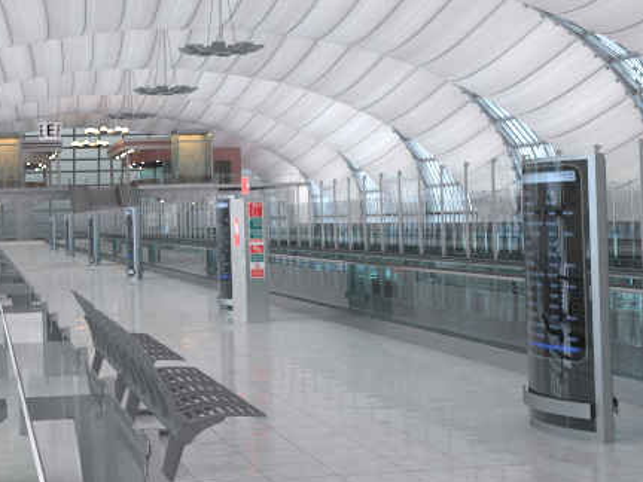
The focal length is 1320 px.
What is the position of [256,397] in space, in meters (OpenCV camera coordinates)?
(-0.55, 1.33, 11.22)

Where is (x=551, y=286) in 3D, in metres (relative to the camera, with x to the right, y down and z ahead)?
(1.53, 0.30, 9.12)

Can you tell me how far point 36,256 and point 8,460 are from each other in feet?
84.6

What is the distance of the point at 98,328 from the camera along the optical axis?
35.7 feet

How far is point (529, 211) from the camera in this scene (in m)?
9.40

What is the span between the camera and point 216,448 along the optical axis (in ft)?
28.8

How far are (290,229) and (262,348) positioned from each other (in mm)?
13143

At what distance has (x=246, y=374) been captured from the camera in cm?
1293

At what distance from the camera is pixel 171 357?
33.4 ft

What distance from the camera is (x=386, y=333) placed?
54.6 ft

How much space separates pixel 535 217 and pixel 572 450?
5.36ft

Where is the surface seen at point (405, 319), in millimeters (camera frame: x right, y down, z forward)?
(1001, 943, 16223)

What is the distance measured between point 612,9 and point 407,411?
46480 millimetres

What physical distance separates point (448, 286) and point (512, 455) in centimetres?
637

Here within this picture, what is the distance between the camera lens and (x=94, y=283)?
3262cm

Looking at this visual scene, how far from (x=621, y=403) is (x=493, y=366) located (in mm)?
2714

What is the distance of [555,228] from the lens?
29.7 feet

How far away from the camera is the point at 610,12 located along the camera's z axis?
54.5 m
